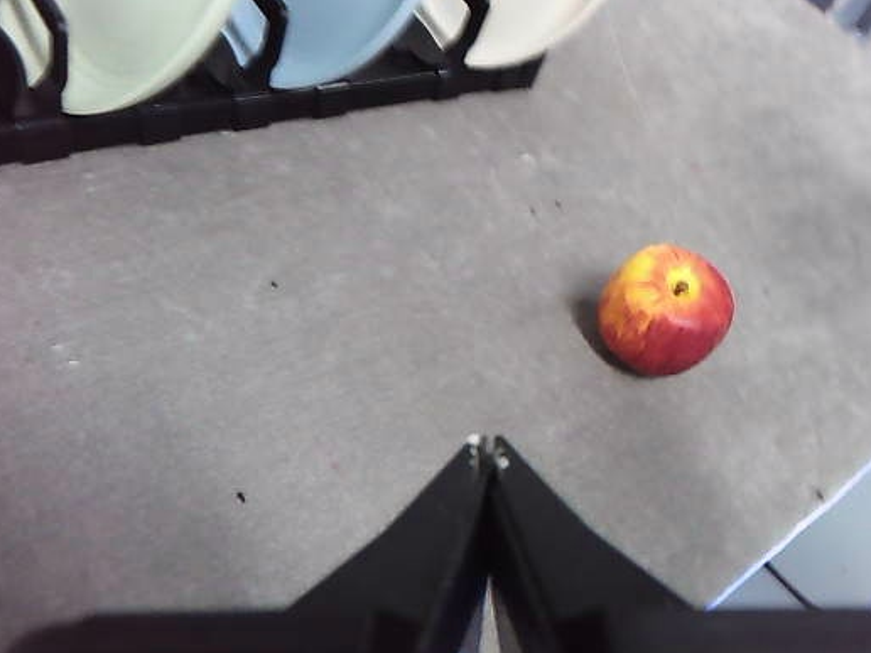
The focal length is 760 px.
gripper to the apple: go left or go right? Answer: right
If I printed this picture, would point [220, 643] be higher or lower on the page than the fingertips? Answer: lower
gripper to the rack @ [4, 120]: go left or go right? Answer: left
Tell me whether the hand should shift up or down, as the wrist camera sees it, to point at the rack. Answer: up
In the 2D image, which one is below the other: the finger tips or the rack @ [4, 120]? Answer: the finger tips
